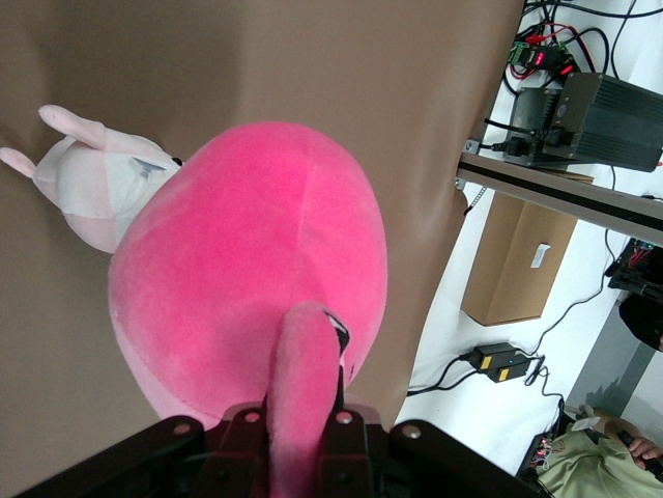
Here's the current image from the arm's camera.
**Question:** Which is nearer to the camera, would you say: the smaller pale pink puppy plush located at <93, 187> or the spot at <444, 49>?
**Answer:** The smaller pale pink puppy plush located at <93, 187>

**Question:** What's the distance to the spot at <246, 337> from the camera position?
**Answer:** 5.6 inches

**Question:** Which one is deeper in the image, the spot at <366, 129> or the spot at <3, 197>?
**Answer:** The spot at <366, 129>

**Question:** What distance is the spot at <334, 478> from the camera at?
**Answer:** 3.4 inches

